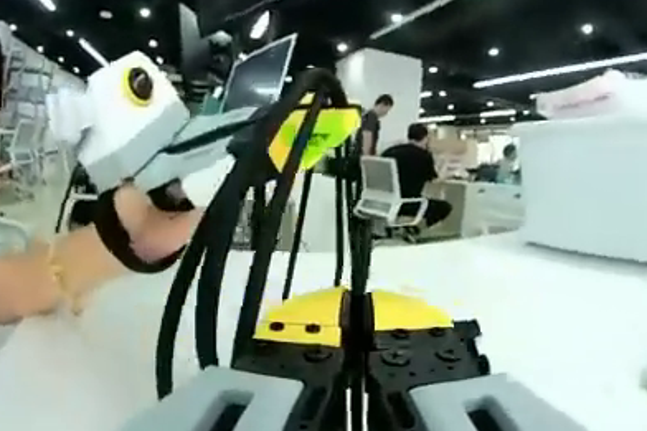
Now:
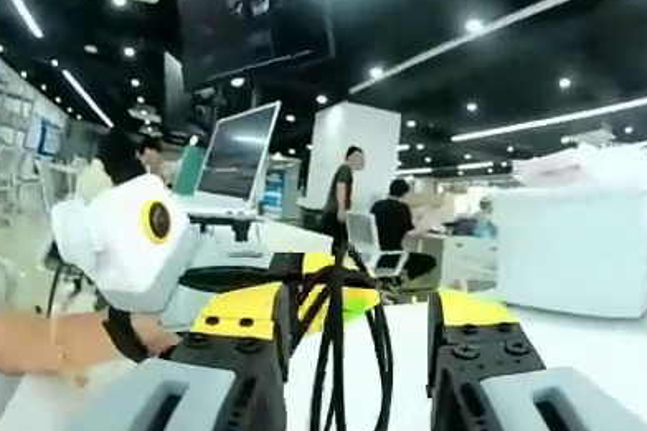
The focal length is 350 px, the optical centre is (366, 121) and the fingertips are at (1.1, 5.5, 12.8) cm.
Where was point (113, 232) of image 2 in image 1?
[97, 104]
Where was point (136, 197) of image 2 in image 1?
[117, 68]
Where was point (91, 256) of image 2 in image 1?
[79, 135]
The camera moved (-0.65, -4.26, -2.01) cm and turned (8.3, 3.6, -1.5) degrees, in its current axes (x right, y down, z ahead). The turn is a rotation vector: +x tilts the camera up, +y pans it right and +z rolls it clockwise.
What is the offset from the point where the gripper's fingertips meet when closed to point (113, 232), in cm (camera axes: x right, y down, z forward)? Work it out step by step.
In image 1: (97, 104)
Lens distortion: too large to triangulate
Depth by eye ≈ 14.7 cm
Right of the camera ≈ -13.9 cm
Down from the camera ≈ 6.0 cm
From the fingertips = (right, down, depth) − fingertips = (-13.9, 6.0, 14.7) − (1.1, 5.5, 12.8) = (-15.0, 0.5, 1.9) cm
Is that point where the fingertips would close? no
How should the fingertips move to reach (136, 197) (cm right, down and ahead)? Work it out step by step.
In image 1: (117, 68)
Lens distortion: too large to triangulate
Depth by eye ≈ 16.6 cm
Right of the camera ≈ -13.3 cm
Down from the camera ≈ 4.4 cm
From the fingertips = (right, down, depth) − fingertips = (-13.3, 4.4, 16.6) − (1.1, 5.5, 12.8) = (-14.4, -1.1, 3.8) cm
Is that point where the fingertips would close? no
